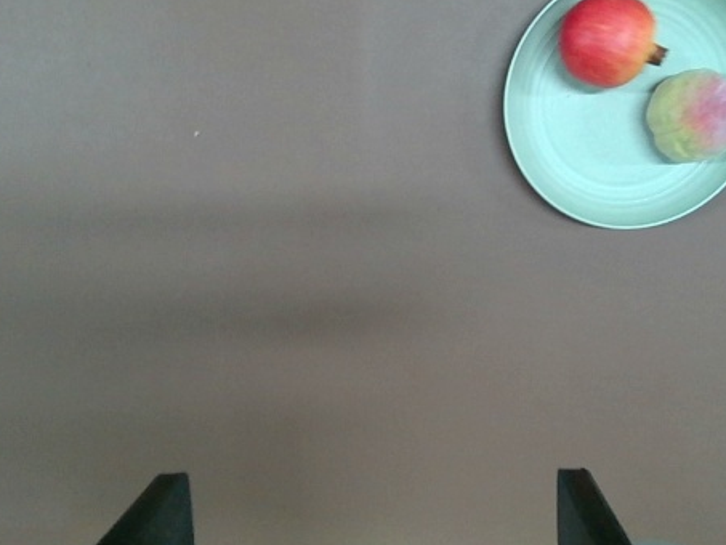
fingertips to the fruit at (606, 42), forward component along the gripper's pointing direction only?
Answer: Around 34.4 centimeters forward.
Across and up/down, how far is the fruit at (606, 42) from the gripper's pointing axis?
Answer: You'd move 16.4 centimeters right and 18.7 centimeters up.
